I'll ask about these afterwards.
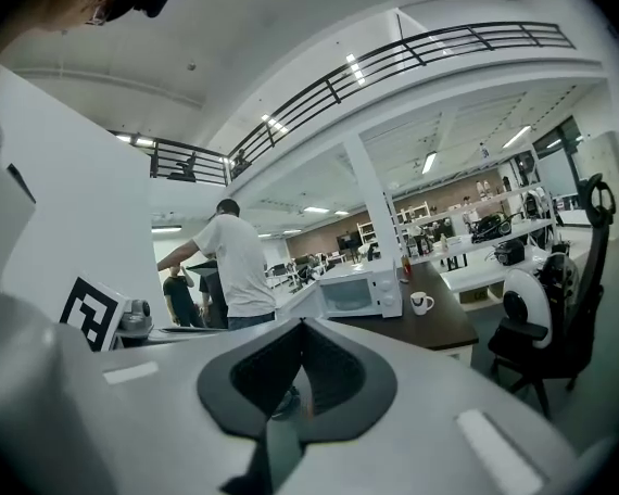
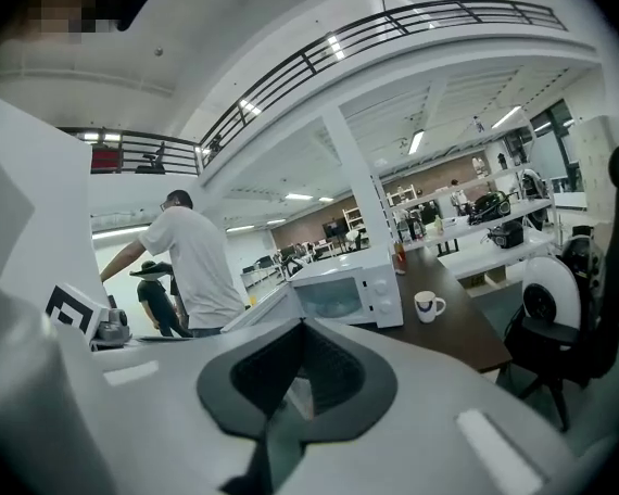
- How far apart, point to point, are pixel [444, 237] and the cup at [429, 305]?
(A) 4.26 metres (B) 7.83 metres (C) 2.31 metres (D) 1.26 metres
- D
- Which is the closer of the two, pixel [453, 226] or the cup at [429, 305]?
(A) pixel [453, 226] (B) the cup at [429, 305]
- B
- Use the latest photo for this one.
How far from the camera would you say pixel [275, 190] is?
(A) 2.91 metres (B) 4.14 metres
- B
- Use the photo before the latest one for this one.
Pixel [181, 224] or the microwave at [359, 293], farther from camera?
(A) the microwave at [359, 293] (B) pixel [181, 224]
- B
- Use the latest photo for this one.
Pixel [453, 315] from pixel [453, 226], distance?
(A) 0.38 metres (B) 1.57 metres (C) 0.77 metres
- B
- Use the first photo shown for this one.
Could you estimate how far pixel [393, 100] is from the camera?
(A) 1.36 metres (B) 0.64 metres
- A
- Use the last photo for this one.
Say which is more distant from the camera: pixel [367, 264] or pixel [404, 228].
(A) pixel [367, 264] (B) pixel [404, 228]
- B
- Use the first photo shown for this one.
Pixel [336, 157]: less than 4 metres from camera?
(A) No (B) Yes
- B
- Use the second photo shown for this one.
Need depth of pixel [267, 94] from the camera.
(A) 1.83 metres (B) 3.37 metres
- A
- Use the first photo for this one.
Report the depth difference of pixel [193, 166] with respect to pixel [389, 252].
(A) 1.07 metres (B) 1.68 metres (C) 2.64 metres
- A
